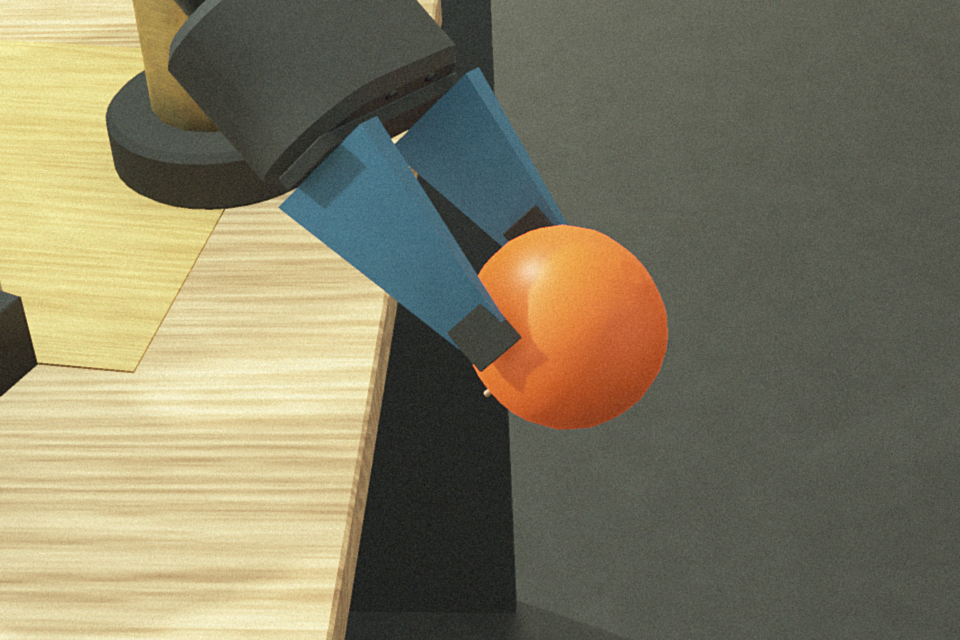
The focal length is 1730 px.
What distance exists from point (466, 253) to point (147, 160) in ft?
2.434

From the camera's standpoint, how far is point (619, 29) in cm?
302.2

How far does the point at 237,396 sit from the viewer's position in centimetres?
80.4

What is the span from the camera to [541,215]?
0.678 m

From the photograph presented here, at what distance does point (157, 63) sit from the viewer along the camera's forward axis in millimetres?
911

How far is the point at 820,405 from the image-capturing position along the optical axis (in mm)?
2193

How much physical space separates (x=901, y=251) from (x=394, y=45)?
192.6 centimetres

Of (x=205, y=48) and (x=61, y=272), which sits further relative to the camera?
(x=61, y=272)

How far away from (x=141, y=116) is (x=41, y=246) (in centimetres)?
9.2

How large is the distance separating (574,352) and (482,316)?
3.5 cm

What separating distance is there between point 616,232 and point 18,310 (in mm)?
1773

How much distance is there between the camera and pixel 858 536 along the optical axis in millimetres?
2004

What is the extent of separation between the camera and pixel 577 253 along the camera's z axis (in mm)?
620

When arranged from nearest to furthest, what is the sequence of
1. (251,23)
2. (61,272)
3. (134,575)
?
(251,23) → (134,575) → (61,272)

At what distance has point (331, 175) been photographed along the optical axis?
60.4 centimetres

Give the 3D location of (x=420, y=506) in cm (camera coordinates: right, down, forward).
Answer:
(-6.3, 19.8, 184.1)

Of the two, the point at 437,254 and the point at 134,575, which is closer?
the point at 437,254

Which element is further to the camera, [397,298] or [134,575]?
[134,575]

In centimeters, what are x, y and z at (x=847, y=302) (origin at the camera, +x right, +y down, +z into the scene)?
(50.2, -2.4, 236.3)

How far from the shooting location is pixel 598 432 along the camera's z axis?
2.170m

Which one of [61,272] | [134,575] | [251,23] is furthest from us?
[61,272]

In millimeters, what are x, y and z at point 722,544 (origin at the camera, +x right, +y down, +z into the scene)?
(281, 260, 2003)

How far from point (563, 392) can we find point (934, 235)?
6.471 feet
